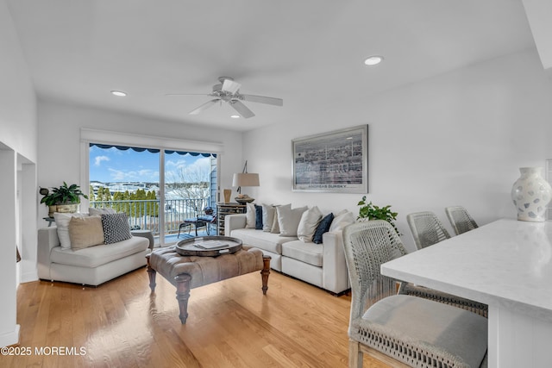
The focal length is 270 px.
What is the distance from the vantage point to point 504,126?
251 centimetres

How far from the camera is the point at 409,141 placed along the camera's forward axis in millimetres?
3191

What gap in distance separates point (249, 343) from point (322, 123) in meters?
3.23

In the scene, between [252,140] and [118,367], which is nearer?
[118,367]

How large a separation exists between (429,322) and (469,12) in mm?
2053

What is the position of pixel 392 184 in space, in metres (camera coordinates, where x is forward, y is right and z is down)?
(3.36, 1.45, 0.01)

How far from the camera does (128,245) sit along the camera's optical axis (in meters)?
3.50

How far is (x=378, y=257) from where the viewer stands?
1.32 meters

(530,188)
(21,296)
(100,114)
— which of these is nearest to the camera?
(530,188)

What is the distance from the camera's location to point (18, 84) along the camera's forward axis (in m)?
2.26

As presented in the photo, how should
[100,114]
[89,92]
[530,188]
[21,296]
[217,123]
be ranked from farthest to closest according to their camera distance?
[217,123] > [100,114] > [89,92] > [21,296] > [530,188]

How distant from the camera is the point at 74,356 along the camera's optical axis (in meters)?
1.85

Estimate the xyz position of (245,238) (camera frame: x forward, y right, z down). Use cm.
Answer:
(415, -47, 84)

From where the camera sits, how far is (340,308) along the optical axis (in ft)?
8.41

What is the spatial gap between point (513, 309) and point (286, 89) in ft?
10.2

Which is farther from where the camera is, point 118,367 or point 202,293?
point 202,293

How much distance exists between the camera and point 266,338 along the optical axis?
2061 mm

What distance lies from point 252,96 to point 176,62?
2.61ft

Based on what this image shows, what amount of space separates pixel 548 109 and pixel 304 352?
2831mm

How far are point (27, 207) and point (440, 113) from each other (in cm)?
496

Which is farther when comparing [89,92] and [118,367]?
[89,92]

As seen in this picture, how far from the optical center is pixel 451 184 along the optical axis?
2846 millimetres

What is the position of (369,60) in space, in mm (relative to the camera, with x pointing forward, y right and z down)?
(2566, 895, -1179)
